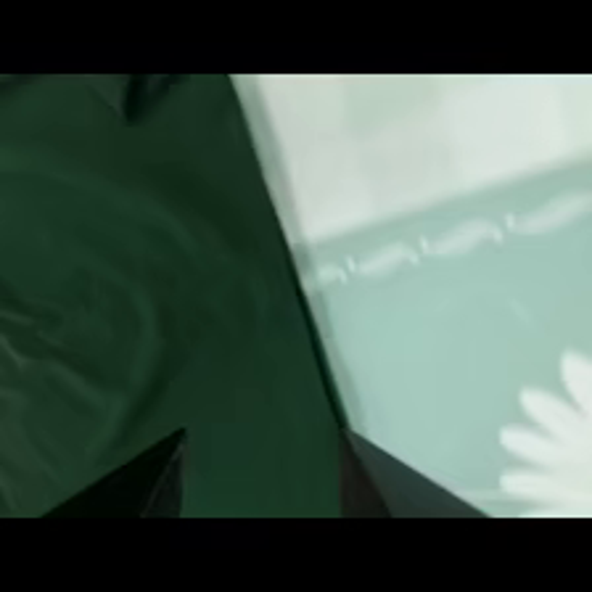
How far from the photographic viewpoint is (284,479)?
13.00 inches

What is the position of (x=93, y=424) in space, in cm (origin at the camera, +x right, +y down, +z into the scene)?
(-11.0, 6.4, 40.9)

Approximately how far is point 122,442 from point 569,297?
0.915ft

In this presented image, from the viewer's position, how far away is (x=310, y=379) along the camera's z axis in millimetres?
306

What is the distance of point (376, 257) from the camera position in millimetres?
271

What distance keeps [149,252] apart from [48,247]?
0.295 feet

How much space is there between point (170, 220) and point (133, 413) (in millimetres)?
129

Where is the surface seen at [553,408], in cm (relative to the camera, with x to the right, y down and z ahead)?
(11.8, 3.2, 24.3)

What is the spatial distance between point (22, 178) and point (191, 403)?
0.19 meters

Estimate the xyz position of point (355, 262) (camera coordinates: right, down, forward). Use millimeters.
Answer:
(45, -30, 278)

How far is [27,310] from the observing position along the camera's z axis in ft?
1.39

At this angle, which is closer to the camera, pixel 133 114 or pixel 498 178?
pixel 498 178

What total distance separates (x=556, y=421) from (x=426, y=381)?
5.4 centimetres

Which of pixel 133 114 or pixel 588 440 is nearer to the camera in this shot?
pixel 588 440

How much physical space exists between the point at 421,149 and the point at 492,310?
0.07 metres

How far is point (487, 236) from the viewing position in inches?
9.51

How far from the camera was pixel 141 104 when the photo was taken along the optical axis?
32.6 centimetres

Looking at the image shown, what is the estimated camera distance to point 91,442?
16.29 inches

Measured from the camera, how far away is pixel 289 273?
0.30 metres

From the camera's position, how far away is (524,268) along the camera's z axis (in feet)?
0.78

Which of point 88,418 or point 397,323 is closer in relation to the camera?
point 397,323
